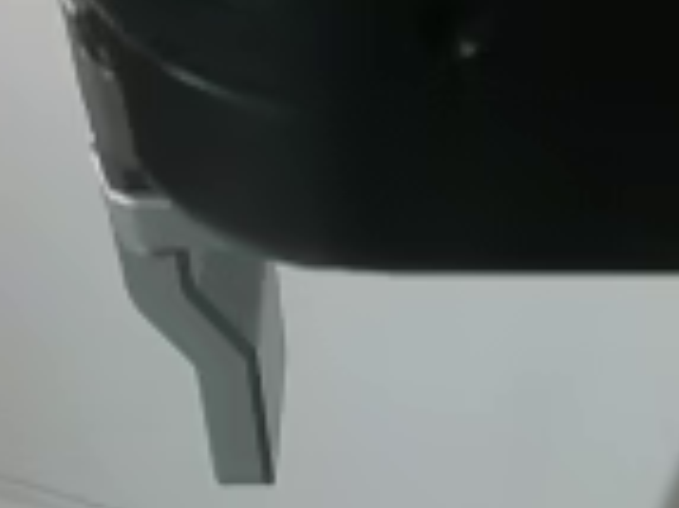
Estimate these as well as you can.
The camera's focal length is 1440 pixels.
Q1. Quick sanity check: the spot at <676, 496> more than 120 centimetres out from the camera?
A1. no

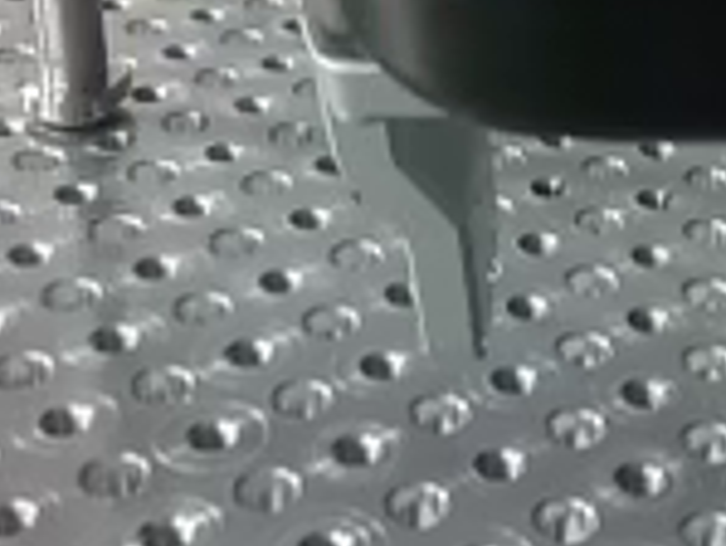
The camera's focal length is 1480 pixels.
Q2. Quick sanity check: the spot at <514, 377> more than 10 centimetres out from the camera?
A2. yes

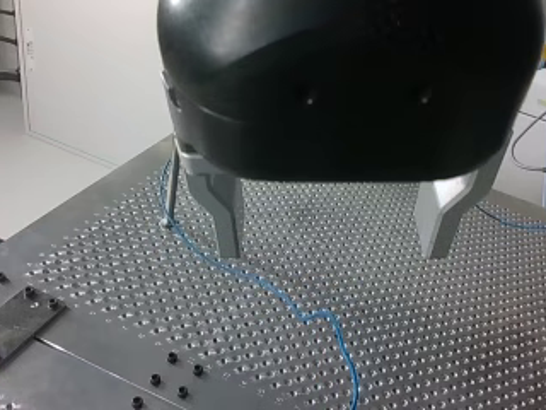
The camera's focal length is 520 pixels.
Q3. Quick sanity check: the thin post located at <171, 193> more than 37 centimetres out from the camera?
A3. yes

